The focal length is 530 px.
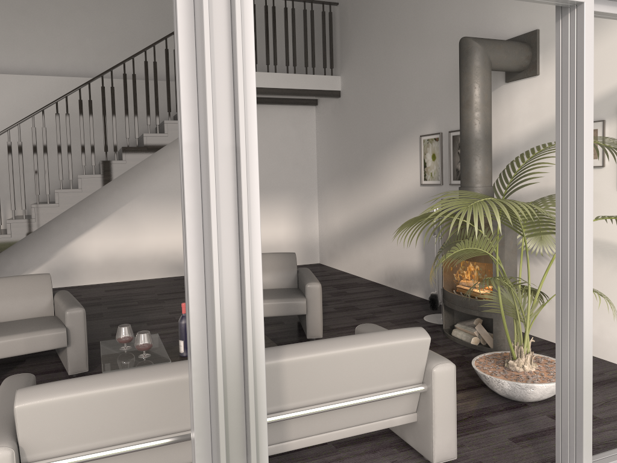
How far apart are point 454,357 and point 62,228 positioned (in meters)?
5.85

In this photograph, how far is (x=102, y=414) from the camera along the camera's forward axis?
2.06 m

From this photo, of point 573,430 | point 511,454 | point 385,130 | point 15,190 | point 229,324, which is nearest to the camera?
point 229,324

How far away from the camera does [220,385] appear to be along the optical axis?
1.66 metres

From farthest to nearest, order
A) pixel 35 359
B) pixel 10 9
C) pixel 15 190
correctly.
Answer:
pixel 10 9 > pixel 15 190 > pixel 35 359

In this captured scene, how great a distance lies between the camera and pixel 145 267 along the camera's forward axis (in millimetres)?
8117

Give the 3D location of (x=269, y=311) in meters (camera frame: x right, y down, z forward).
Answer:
(-0.34, 0.87, 4.65)

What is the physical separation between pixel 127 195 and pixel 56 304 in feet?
12.4

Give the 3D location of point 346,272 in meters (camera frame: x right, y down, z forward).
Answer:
(0.58, 0.95, 8.26)

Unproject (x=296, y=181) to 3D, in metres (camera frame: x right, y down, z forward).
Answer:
(-0.20, -0.49, 8.99)

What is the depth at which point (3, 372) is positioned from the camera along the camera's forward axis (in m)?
4.21

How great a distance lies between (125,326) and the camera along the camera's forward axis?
12.0ft

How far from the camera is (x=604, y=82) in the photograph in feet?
13.2

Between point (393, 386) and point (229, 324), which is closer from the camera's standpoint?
point (229, 324)

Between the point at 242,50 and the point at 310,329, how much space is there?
351 cm

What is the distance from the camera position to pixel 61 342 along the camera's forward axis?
393 cm

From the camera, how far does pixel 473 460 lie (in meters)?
2.73

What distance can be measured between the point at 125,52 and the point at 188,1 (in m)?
7.84

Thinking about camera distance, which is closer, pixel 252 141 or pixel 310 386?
pixel 252 141

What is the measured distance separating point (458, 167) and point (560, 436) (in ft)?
11.5

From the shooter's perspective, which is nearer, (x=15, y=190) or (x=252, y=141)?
(x=252, y=141)

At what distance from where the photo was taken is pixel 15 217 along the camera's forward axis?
7026 millimetres

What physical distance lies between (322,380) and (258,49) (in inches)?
322
